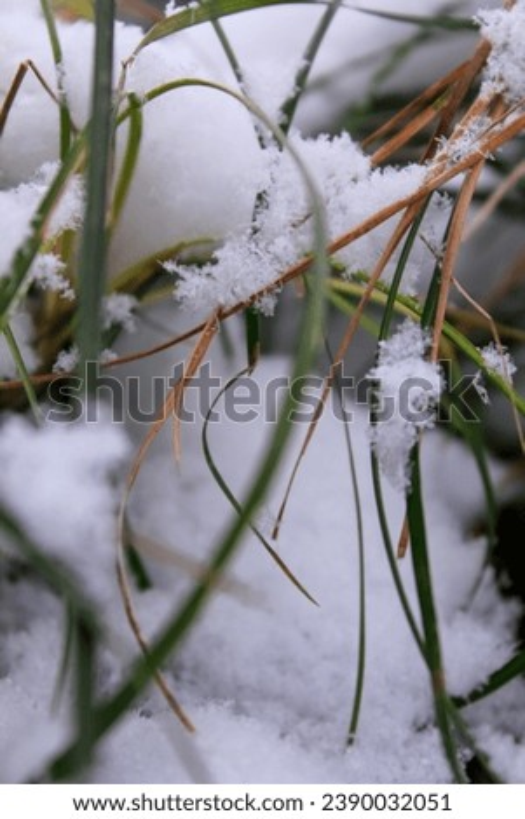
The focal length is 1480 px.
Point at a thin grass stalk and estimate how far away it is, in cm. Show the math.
Location: (360, 563)
Edge pixels: (325, 344), (353, 741)
Size in the image = √((353 - 325)² + (741 - 344)²) = 398 px
Real size ≈ 6.9 cm
Distance = focal length × real size / size in the image = 1480 × 6.9 / 398 = 25.7 cm
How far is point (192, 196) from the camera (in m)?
0.288
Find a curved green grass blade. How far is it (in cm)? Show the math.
Location: (253, 494)
Edge pixels: (70, 776), (321, 201)
Size in the image = √((321 - 70)² + (776 - 201)²) = 627 px
Real size ≈ 8.4 cm
Distance = focal length × real size / size in the image = 1480 × 8.4 / 627 = 19.8 cm
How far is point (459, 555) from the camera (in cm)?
30.6
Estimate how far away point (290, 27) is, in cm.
33.4
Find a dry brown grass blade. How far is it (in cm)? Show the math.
Location: (128, 488)
Edge pixels: (173, 711), (215, 314)
Size in the image = √((215 - 173)² + (711 - 314)²) = 399 px
Real size ≈ 7.0 cm
Distance = focal length × real size / size in the image = 1480 × 7.0 / 399 = 26.0 cm
